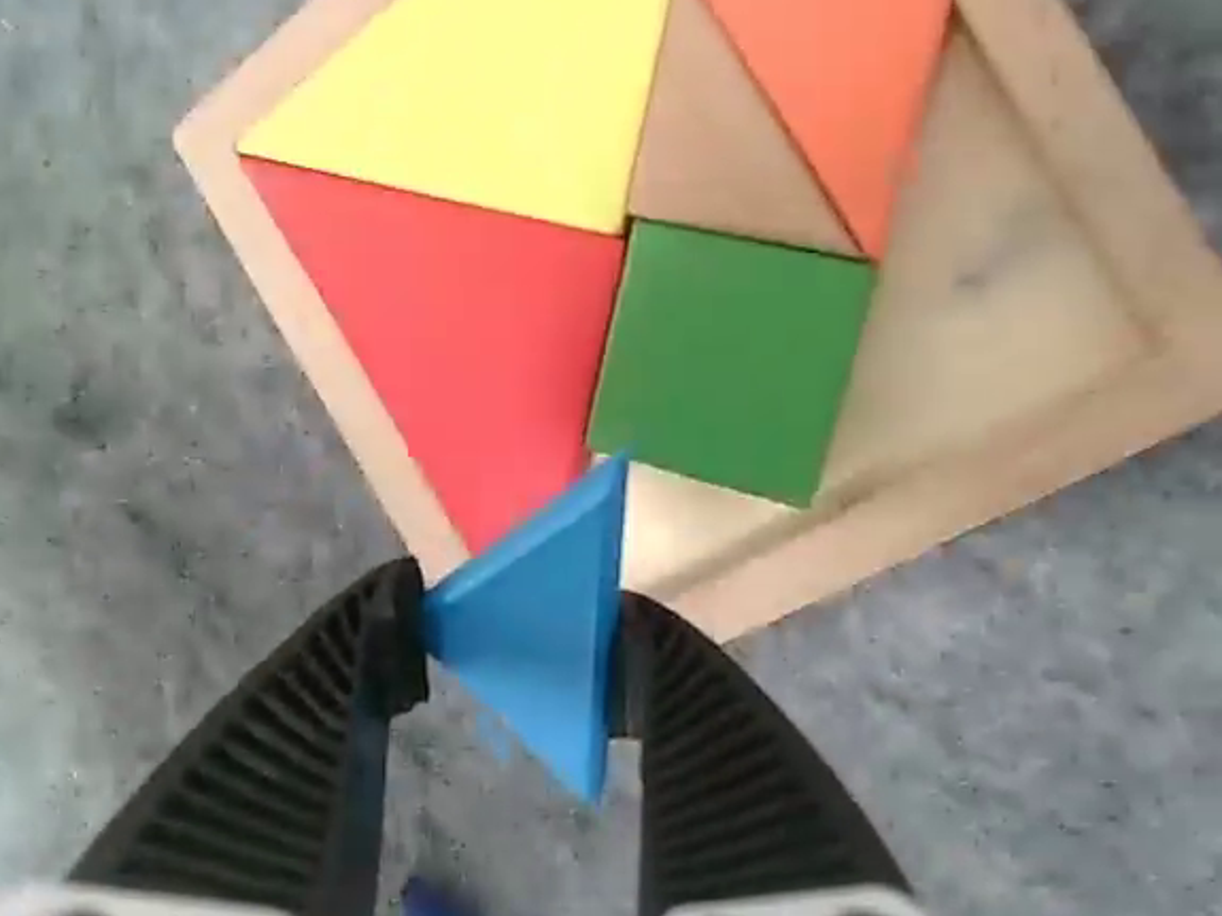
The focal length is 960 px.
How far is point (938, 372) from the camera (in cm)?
15.9
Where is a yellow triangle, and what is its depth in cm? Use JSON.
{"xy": [481, 86], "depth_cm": 16.9}
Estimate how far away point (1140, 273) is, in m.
0.144
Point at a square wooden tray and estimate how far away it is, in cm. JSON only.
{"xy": [1089, 224], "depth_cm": 14.6}
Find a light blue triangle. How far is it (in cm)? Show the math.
Pixel: (540, 634)
Edges: (422, 617), (618, 628)
Size in pixels = √((618 - 422)² + (628 - 617)²) = 196 px
True size ≈ 2.5 cm
Depth = focal length × true size / size in pixels = 960 × 2.5 / 196 = 12.2 cm
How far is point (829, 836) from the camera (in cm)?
8.6
